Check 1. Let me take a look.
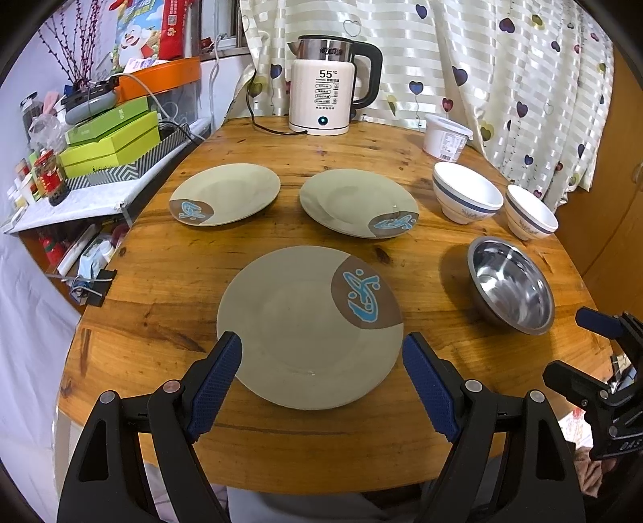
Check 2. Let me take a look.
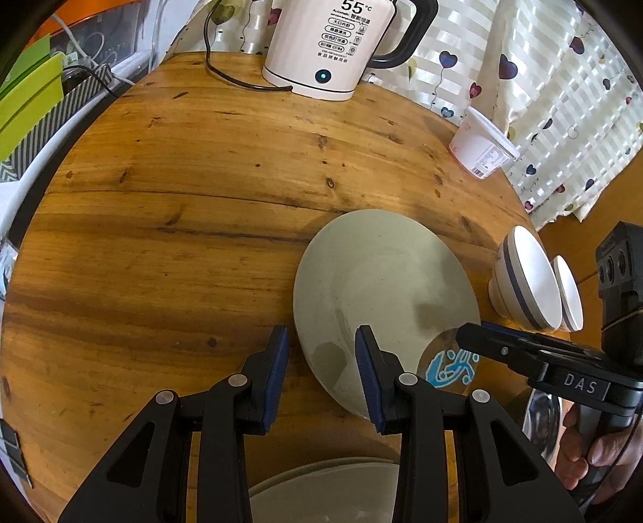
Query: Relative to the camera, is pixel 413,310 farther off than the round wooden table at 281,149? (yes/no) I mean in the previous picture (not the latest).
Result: No.
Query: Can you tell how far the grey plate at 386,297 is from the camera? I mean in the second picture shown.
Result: It's about 15.8 cm away.
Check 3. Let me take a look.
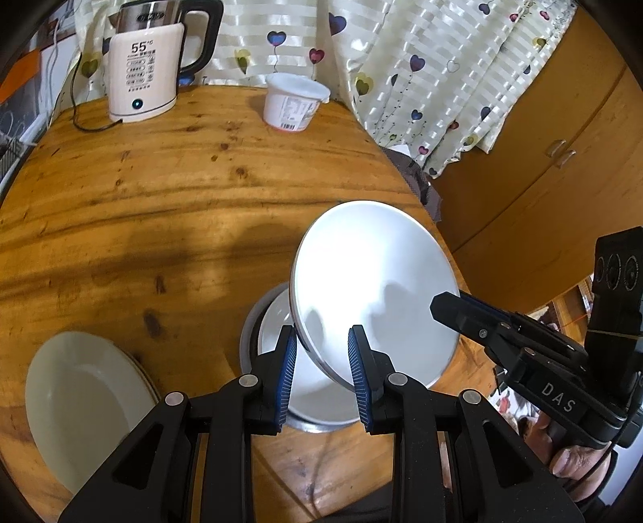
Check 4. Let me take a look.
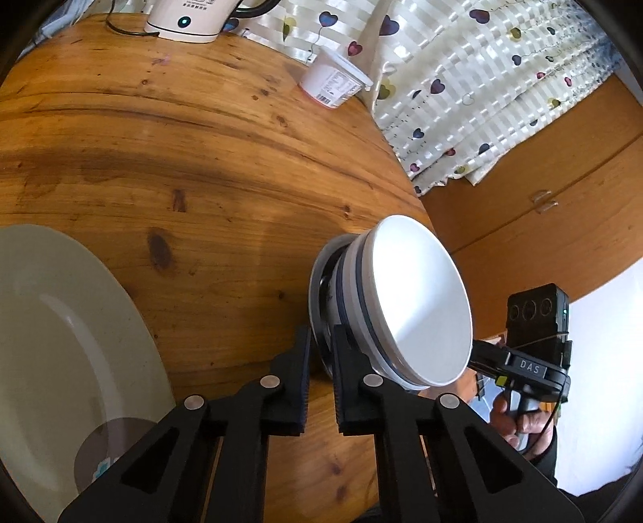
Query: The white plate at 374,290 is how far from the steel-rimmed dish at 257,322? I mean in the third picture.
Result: ~9.0 cm
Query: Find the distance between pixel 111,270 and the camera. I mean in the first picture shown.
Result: 21.5 cm or so.
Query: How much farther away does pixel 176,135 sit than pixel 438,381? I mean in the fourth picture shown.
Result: Roughly 4.1 cm.
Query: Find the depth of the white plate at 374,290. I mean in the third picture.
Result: Somewhere near 16.3 cm.
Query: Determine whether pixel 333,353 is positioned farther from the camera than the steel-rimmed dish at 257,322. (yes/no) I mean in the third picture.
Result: No.
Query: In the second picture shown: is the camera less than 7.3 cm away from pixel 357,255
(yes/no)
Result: No.
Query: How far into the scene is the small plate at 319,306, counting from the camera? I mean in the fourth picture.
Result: Approximately 13.7 cm.
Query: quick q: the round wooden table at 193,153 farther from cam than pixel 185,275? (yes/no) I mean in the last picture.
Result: Yes.
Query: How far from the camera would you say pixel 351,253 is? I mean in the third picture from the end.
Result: It's 15.8 cm away.
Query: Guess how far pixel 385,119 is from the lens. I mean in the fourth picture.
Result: Depth: 67.5 cm.
